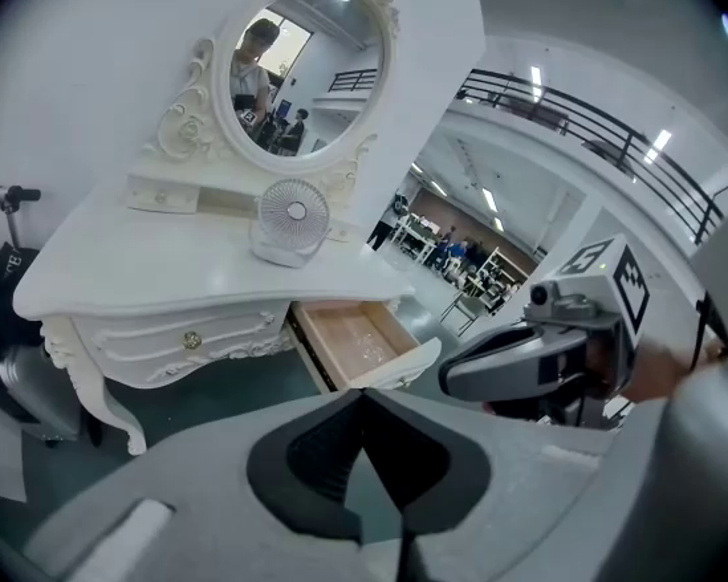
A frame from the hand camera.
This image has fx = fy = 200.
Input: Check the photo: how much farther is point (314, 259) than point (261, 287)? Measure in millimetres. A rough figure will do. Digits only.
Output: 194
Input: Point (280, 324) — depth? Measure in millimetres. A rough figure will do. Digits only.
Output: 446
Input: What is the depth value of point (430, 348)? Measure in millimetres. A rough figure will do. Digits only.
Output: 543
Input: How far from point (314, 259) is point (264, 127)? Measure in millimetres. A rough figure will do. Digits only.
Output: 429
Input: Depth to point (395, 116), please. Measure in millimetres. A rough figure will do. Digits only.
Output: 626
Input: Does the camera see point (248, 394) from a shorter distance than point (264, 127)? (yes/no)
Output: No
